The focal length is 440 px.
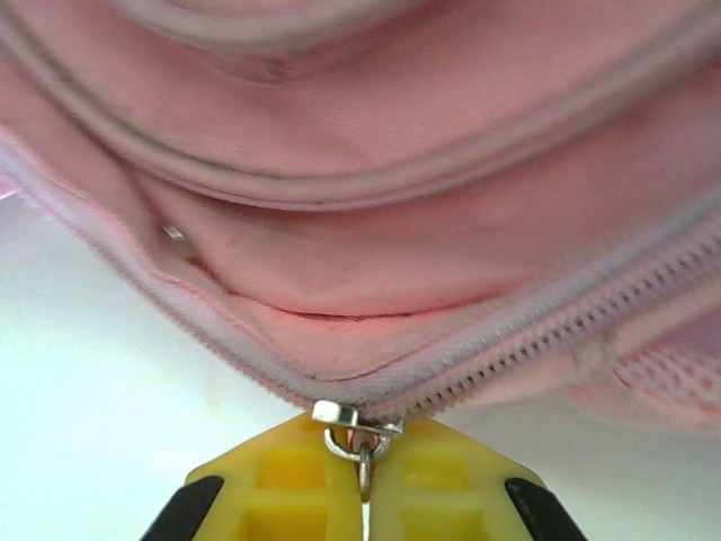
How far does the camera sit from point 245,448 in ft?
0.24

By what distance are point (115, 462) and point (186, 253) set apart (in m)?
0.10

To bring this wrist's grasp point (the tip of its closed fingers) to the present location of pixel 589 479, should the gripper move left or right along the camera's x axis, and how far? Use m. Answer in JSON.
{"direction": "right", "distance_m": 0.075}

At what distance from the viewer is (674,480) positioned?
14.0 centimetres

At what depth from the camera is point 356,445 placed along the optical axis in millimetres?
72

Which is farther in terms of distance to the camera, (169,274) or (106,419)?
(106,419)

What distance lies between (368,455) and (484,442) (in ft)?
0.32

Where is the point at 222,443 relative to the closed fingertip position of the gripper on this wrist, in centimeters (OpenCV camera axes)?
(-5.2, 3.1, 7.0)

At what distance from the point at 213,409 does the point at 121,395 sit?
0.04 metres

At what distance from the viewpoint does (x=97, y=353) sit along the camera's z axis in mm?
175

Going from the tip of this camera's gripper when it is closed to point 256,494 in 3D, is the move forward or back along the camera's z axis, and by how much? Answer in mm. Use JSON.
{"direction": "back", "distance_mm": 34}

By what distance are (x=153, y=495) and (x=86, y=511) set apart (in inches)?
1.17

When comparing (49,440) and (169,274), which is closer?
(169,274)

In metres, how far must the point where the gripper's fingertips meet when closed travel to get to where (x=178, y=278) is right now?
0.06

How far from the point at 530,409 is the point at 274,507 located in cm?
11.5

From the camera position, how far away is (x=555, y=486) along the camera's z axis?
145 millimetres

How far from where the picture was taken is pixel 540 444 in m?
0.15

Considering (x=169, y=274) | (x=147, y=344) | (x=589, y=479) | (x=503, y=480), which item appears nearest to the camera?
(x=503, y=480)

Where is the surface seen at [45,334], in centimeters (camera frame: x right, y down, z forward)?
(-12.7, 2.7, 17.9)

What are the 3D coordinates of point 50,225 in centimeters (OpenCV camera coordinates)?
(-12.7, -1.8, 18.1)

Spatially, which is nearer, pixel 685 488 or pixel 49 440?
pixel 685 488

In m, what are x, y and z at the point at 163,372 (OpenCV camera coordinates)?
(-0.074, 0.040, 0.169)

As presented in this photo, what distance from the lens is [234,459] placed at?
6.9 cm

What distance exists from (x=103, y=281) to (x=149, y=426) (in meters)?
0.06

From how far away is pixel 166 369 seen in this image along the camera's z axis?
170 millimetres

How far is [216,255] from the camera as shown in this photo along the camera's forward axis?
124 millimetres

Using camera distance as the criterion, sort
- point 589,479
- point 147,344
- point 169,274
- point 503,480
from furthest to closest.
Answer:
1. point 147,344
2. point 589,479
3. point 169,274
4. point 503,480
